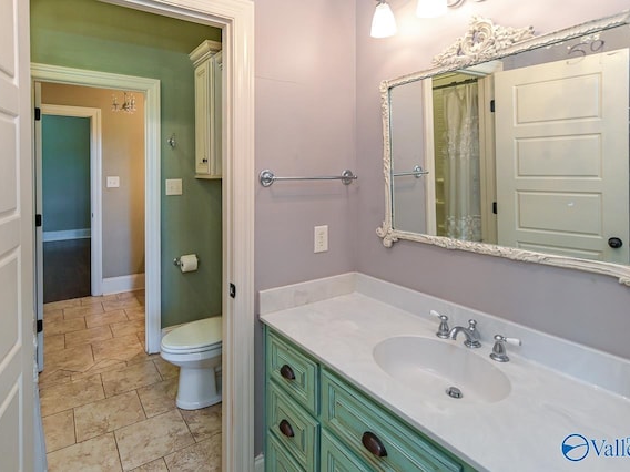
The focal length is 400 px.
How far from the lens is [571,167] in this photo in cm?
115

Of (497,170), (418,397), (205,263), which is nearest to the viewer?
(418,397)

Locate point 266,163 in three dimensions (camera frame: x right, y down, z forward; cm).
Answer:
(-20, -30, 164)

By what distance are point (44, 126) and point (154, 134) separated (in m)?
5.30

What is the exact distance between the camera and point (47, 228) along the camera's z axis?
7.48 metres

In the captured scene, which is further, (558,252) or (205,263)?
(205,263)

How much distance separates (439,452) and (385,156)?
119 centimetres

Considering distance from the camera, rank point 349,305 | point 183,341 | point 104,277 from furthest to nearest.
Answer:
point 104,277 → point 183,341 → point 349,305

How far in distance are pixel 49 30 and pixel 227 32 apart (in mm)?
1773

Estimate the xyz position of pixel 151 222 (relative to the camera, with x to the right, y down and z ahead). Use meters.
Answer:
(-1.25, -0.11, 3.05)

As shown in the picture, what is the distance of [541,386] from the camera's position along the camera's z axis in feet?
3.62

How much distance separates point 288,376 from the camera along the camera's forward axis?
1467 mm

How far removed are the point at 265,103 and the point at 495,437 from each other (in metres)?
1.37

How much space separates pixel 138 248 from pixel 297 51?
3794mm

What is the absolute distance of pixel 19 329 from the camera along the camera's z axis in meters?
1.01

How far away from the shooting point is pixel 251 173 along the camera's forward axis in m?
1.59

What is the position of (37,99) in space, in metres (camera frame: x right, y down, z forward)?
(-1.89, -0.93, 2.71)

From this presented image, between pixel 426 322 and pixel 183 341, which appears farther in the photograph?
pixel 183 341

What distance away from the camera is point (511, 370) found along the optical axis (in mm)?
1192

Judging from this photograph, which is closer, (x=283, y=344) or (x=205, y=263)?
(x=283, y=344)

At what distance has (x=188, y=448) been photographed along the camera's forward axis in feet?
6.73

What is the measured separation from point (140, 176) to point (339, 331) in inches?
159

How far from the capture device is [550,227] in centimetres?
120
